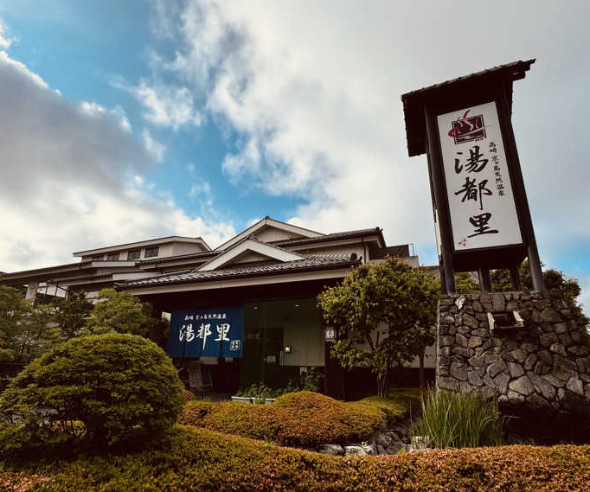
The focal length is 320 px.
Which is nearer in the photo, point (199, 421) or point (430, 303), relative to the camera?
point (199, 421)

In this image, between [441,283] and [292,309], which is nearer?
[441,283]

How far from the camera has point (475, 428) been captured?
193 inches

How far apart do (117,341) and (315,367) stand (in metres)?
9.46

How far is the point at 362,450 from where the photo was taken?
523 centimetres

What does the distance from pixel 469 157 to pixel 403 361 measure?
5.44 meters

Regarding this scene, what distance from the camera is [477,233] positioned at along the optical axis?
7398mm

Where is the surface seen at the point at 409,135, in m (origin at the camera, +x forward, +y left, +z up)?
(9.77, -3.33, 3.22)

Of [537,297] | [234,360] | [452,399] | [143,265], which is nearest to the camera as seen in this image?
[452,399]

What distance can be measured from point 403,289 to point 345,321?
5.95 ft

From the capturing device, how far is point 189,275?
12.8 m

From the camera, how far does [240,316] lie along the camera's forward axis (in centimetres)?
1088

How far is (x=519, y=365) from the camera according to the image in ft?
20.1

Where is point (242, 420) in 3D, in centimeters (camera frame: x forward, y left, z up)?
(577, 96, -318)

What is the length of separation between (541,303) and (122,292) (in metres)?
12.6

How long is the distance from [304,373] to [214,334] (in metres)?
3.29

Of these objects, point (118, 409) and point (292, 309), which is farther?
point (292, 309)

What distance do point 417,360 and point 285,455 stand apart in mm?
9967

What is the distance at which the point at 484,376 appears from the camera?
6.23 meters

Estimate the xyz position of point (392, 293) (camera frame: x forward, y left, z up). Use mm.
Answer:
(8112, -2381, -1196)

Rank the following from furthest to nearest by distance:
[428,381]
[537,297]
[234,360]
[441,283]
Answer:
[234,360] > [428,381] > [441,283] > [537,297]

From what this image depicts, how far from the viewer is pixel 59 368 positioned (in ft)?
10.6

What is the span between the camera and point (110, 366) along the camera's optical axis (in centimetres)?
344
